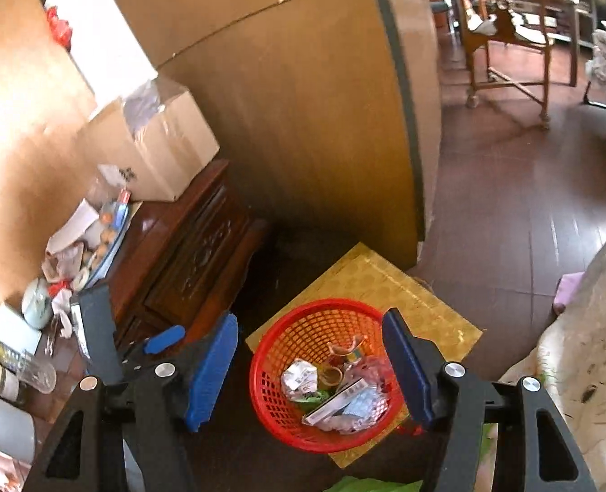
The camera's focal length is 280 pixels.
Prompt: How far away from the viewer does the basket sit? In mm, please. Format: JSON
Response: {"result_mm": 404}

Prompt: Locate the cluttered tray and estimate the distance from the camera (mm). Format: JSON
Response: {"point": [97, 249], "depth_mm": 538}

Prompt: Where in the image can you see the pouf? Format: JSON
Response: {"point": null}

